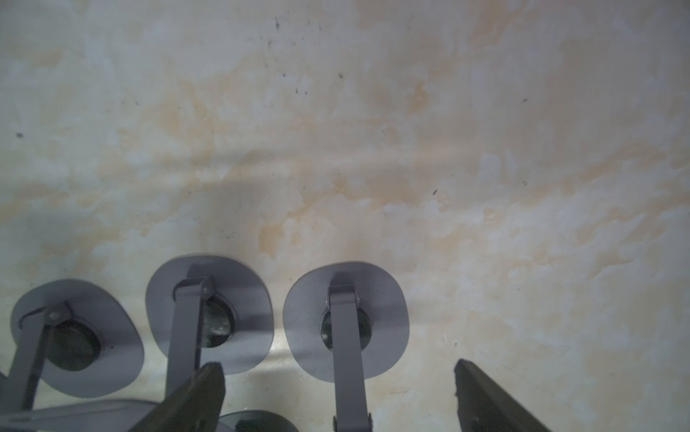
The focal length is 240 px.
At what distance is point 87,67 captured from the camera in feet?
0.424

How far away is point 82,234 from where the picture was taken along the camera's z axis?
149mm

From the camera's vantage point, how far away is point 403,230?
0.486 feet

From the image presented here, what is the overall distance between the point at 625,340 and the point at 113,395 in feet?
1.190

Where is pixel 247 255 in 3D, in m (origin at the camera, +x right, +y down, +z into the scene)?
(-0.059, 0.015, 0.152)

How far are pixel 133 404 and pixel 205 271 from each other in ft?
0.382

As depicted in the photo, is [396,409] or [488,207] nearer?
[488,207]

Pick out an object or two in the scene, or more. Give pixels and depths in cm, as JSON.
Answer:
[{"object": "opened purple phone stand", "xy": [384, 317], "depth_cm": 16.1}]

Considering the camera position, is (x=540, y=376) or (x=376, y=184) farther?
(x=540, y=376)

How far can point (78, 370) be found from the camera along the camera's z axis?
169mm

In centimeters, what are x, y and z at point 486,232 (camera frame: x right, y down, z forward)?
(9.0, 0.2, 14.8)

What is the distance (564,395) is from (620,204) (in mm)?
129

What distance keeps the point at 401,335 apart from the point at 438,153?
11.1 centimetres

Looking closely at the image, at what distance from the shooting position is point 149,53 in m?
0.128

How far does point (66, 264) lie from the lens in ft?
0.504

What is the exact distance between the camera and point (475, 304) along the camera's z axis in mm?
158

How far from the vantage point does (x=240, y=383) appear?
173 millimetres

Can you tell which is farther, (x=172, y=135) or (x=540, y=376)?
(x=540, y=376)
